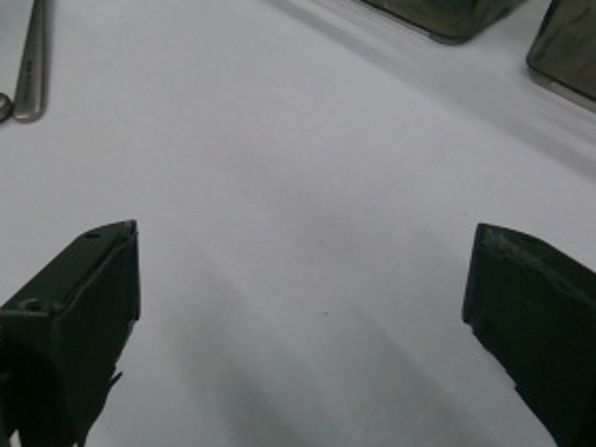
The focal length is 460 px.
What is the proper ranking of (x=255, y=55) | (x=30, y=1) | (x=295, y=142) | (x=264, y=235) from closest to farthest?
(x=264, y=235) < (x=295, y=142) < (x=255, y=55) < (x=30, y=1)

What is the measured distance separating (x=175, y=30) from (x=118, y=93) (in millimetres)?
49

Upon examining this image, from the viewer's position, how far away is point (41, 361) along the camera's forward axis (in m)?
0.058

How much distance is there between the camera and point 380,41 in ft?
0.673

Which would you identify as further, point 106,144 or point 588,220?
point 106,144

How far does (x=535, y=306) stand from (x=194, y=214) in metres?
0.105

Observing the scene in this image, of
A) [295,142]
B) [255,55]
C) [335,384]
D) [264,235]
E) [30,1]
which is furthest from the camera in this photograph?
[30,1]

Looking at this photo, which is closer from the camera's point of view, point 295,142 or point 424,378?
point 424,378

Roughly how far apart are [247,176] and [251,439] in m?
0.085

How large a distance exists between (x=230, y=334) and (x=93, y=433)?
0.139 ft

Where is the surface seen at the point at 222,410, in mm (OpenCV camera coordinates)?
(-19, 47, 116)

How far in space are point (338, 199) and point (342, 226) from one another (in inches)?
0.44

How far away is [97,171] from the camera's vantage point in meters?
0.164

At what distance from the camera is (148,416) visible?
115mm

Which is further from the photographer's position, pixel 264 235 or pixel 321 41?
pixel 321 41

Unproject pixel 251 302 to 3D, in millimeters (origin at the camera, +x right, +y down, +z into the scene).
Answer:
(-14, 23, 134)

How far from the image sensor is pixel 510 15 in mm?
213

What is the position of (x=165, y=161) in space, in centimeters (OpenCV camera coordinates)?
(-5.0, -2.3, 16.7)

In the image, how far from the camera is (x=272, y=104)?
18.3 centimetres

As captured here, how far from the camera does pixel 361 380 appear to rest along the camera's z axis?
12.0 centimetres

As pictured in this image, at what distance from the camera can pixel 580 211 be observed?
15.0 centimetres

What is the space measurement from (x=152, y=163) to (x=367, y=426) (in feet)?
0.372

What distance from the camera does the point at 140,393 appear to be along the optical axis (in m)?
0.118
